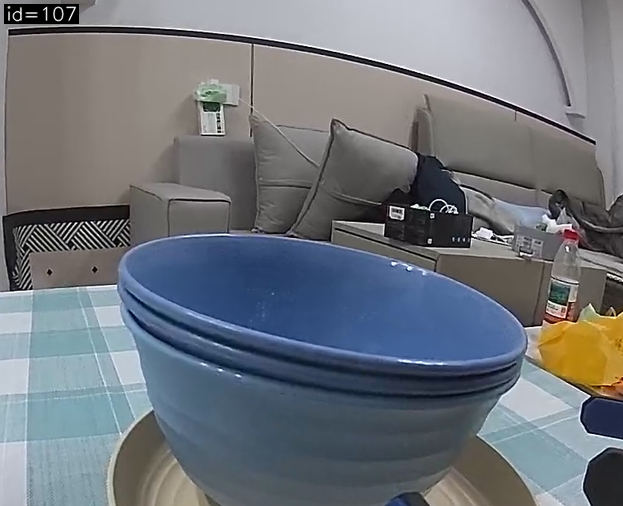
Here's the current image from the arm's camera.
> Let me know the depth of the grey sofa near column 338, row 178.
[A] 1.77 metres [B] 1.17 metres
A
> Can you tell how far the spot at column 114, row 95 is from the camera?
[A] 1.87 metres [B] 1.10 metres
A
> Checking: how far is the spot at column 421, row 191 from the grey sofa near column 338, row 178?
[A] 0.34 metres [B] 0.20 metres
A
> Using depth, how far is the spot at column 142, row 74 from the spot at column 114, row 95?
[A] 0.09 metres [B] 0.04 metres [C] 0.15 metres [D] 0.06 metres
C
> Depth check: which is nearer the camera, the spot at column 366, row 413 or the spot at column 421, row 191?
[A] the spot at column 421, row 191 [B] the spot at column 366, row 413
B
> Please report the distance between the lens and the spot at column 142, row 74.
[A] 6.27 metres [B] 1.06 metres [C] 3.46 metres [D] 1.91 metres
D
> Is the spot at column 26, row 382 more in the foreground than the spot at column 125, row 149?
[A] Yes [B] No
A
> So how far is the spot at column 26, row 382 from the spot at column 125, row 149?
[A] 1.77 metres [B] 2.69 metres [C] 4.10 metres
A
